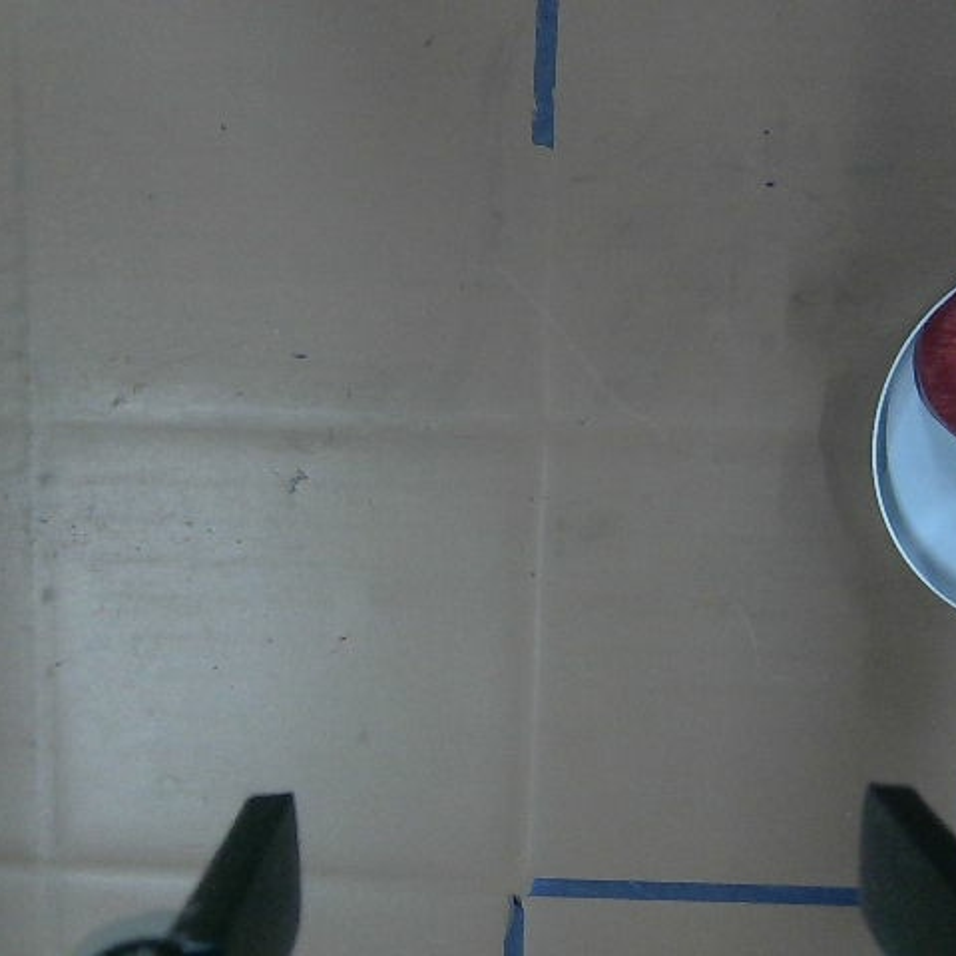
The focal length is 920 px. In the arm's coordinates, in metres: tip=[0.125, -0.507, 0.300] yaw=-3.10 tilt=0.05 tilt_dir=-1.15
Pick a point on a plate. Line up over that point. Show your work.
Plate: at (937, 482)
Spot straight below the gripper: (544, 567)
Offset right in the picture ≈ 0.191 m
Offset up in the picture ≈ 0.040 m
Picture right, in the arm's axes = (cos(yaw), sin(yaw)) = (cos(-3.10), sin(-3.10)) = (-0.999, -0.042)
Picture up, in the arm's axes = (-sin(yaw), cos(yaw)) = (0.042, -0.999)
Move = offset right * picture right + offset up * picture up = 0.191 * (-0.999, -0.042) + 0.040 * (0.042, -0.999) = (-0.189, -0.048) m
New position = tip + move = (0.125, -0.507) + (-0.189, -0.048) = (-0.064, -0.555) m
Length of the move = sqrt((-0.189)^2 + (-0.048)^2) = 0.195 m
Lined up already (within 0.02 m)? 0.195 >= 0.02, so no
